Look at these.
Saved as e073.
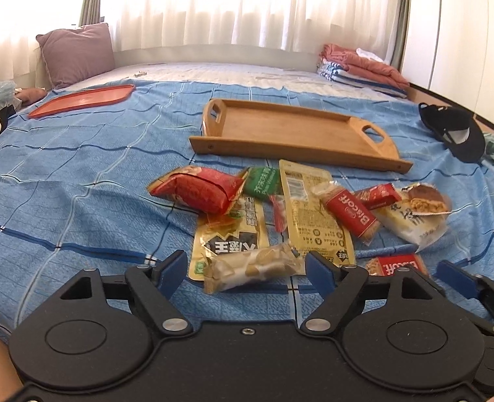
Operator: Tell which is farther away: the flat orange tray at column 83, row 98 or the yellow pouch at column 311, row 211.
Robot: the flat orange tray
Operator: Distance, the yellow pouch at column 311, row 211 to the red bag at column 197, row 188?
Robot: 10.7 centimetres
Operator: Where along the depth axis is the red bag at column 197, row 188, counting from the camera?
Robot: 22.0 centimetres
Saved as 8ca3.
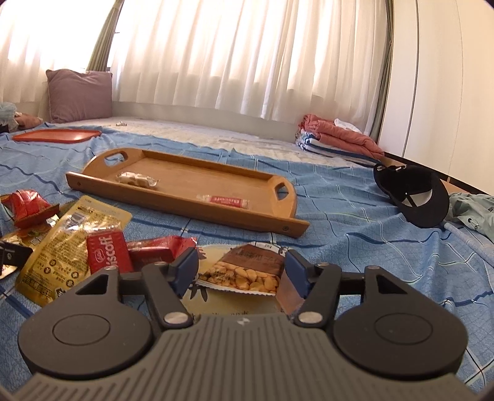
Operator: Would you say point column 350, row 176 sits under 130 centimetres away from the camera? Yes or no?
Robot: yes
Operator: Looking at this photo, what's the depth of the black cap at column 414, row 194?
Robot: 59.8 centimetres
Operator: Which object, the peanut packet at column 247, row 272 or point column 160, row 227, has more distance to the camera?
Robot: point column 160, row 227
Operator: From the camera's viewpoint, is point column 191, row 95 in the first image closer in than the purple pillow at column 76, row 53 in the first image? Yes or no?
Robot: yes
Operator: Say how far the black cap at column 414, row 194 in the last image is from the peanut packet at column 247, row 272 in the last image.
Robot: 70.5 centimetres
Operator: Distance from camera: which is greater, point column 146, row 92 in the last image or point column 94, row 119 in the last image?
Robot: point column 146, row 92 in the last image
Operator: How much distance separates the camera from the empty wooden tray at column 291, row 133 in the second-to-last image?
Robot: 43.0 centimetres
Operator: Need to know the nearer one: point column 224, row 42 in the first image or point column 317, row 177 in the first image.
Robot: point column 317, row 177 in the first image
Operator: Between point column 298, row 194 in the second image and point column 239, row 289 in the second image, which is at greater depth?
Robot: point column 298, row 194 in the second image
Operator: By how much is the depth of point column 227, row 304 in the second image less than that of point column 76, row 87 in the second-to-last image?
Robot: 76.9 centimetres
